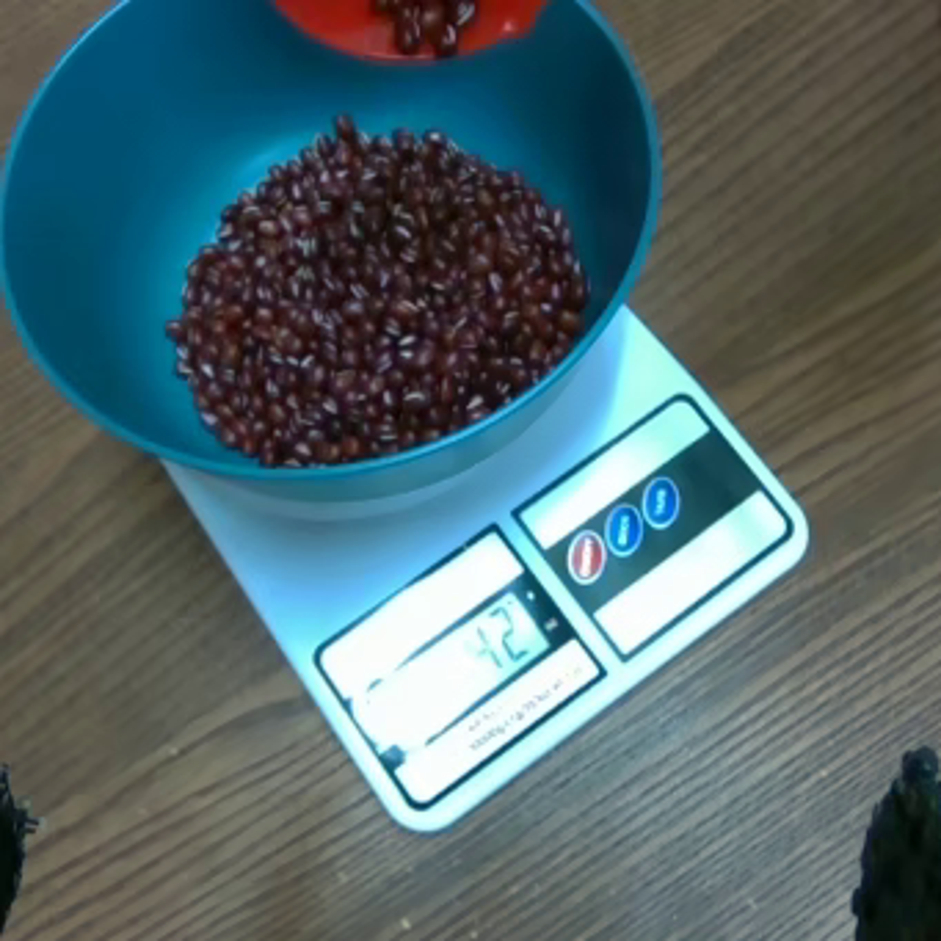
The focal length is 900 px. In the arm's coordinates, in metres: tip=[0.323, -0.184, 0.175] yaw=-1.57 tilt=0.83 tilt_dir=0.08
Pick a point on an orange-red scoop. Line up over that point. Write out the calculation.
Orange-red scoop: at (357, 40)
Going straight down, the gripper lands at: (499, 839)
Error right in the picture ~ -0.030 m
Error up in the picture ~ 0.184 m
Picture right, in the arm's axes = (cos(yaw), sin(yaw)) = (cos(-1.57), sin(-1.57)) = (0.001, -1.000)
Picture up, in the arm's axes = (-sin(yaw), cos(yaw)) = (1.000, 0.001)
Move = error right * picture right + error up * picture up = -0.030 * (0.001, -1.000) + 0.184 * (1.000, 0.001) = (0.184, 0.030) m
Goal = tip + move = (0.323, -0.184) + (0.184, 0.030) = (0.507, -0.154) m
Distance to move = sqrt(0.184**2 + 0.030**2) = 0.186 m
Lined up before moving (within 0.02 m)? 0.186 >= 0.02, so no
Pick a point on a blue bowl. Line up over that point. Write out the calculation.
Blue bowl: at (191, 92)
Going straight down, the gripper lands at: (499, 839)
Error right in the picture ~ -0.090 m
Error up in the picture ~ 0.211 m
Picture right, in the arm's axes = (cos(yaw), sin(yaw)) = (cos(-1.57), sin(-1.57)) = (0.001, -1.000)
Picture up, in the arm's axes = (-sin(yaw), cos(yaw)) = (1.000, 0.001)
Move = error right * picture right + error up * picture up = -0.090 * (0.001, -1.000) + 0.211 * (1.000, 0.001) = (0.211, 0.090) m
Goal = tip + move = (0.323, -0.184) + (0.211, 0.090) = (0.534, -0.094) m
Distance to move = sqrt(0.211**2 + 0.090**2) = 0.229 m
Lined up before moving (within 0.02 m)? 0.229 >= 0.02, so no
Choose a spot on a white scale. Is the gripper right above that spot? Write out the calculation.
White scale: at (473, 608)
Going straight down, the gripper lands at: (499, 839)
Error right in the picture ~ -0.007 m
Error up in the picture ~ 0.064 m
Picture right, in the arm's axes = (cos(yaw), sin(yaw)) = (cos(-1.57), sin(-1.57)) = (0.001, -1.000)
Picture up, in the arm's axes = (-sin(yaw), cos(yaw)) = (1.000, 0.001)
Move = error right * picture right + error up * picture up = -0.007 * (0.001, -1.000) + 0.064 * (1.000, 0.001) = (0.064, 0.007) m
Goal = tip + move = (0.323, -0.184) + (0.064, 0.007) = (0.387, -0.177) m
Distance to move = sqrt(0.064**2 + 0.007**2) = 0.064 m
Lined up (within 0.02 m)? 0.064 >= 0.02, so no
